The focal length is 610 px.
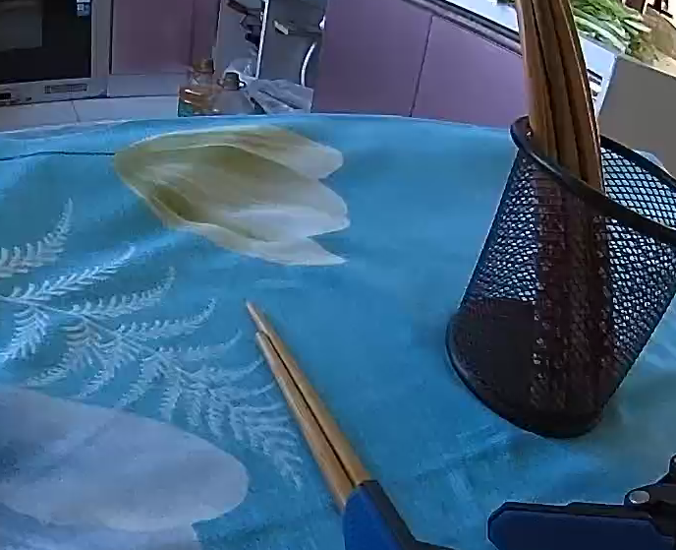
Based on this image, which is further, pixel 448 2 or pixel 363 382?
pixel 448 2

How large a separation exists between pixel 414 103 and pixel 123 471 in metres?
1.111

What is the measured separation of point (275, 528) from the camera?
6.50 inches

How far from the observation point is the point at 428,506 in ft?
0.613

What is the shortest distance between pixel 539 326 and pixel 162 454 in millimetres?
144

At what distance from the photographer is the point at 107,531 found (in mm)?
148

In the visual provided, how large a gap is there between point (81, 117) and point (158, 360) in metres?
2.179

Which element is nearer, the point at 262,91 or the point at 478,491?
the point at 478,491

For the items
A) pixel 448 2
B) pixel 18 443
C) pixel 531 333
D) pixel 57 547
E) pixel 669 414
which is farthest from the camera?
pixel 448 2

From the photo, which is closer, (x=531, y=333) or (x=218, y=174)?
(x=531, y=333)

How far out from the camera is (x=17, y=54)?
2007mm

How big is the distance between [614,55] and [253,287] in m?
0.720

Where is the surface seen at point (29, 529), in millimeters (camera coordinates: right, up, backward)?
(-82, -70, -140)

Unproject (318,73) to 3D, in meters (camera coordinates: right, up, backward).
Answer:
(-0.029, 0.519, -1.516)

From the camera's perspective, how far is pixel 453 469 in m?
0.202

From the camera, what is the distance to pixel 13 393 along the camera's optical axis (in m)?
0.175

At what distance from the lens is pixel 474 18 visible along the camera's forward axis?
3.194ft

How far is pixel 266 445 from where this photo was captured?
7.47 inches

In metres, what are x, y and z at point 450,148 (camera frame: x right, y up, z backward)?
(0.083, 0.089, -0.421)

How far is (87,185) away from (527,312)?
0.684 ft

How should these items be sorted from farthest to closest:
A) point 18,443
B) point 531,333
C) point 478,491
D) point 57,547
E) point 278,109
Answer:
point 278,109
point 531,333
point 478,491
point 18,443
point 57,547

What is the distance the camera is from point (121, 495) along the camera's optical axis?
0.159m

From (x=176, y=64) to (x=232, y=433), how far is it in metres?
2.451
